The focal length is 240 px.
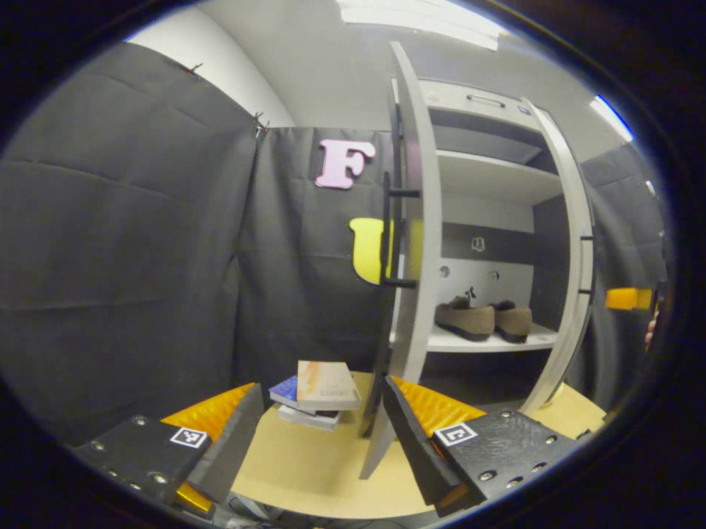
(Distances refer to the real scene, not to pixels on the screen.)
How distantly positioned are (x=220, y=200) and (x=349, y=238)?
1.989ft

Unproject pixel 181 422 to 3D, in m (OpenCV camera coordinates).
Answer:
(-0.080, 0.091, 0.066)

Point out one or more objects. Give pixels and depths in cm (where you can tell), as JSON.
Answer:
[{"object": "wooden table", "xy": [299, 470]}, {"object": "white shoe cabinet", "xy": [491, 183], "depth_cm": 55.9}]

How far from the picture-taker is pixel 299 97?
6.297 feet

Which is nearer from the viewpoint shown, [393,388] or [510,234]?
[393,388]

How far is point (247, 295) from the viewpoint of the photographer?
98.3 cm

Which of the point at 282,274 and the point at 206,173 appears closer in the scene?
the point at 206,173

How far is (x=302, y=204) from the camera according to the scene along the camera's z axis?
105.9 cm

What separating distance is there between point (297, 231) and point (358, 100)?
207.8 cm

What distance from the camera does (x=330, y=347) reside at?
3.366 feet

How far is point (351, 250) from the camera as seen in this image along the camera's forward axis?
1.054m

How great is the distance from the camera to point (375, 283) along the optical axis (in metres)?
1.051

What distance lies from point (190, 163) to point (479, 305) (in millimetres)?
1183

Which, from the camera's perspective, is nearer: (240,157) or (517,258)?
(517,258)

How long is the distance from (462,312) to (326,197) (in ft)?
2.741

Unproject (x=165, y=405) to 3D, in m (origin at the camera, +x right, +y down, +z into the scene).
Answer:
(-0.667, 0.617, 0.505)

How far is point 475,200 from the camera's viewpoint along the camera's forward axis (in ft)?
2.313

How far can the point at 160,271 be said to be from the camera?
0.575m
